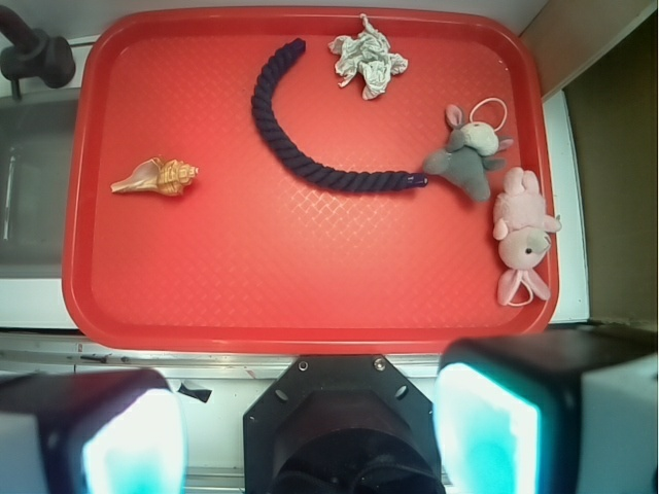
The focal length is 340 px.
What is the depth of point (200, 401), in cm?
28.6
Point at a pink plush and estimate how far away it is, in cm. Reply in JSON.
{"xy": [520, 242], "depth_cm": 27.3}
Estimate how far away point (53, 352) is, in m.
0.288
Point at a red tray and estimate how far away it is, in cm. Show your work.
Location: (104, 310)
Opposite edges: (70, 180), (549, 180)
Size in pixels = 549 - 70 = 479 px
True size ~ 42.0 cm
Distance from the camera = focal length * true size / size in pixels = 340 * 42.0 / 479 = 29.8 cm
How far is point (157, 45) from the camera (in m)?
0.309
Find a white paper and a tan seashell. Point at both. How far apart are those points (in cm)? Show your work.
White paper: at (370, 61), depth ~ 30.2 cm
Tan seashell: at (158, 178), depth ~ 28.2 cm
Gap in the image plane ~ 21.4 cm
Depth gap = 30.2 - 28.2 = 2.0 cm
Distance = sqrt(gap in the image plane**2 + depth gap**2) = sqrt(21.4**2 + 2.0**2) = 21.5 cm
